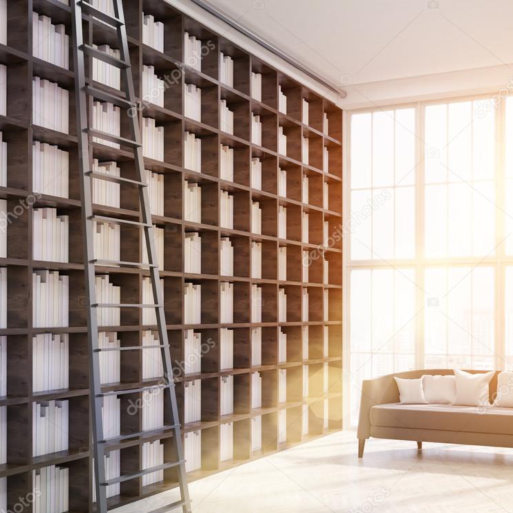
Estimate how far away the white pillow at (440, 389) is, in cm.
679.7
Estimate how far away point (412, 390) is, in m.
6.816
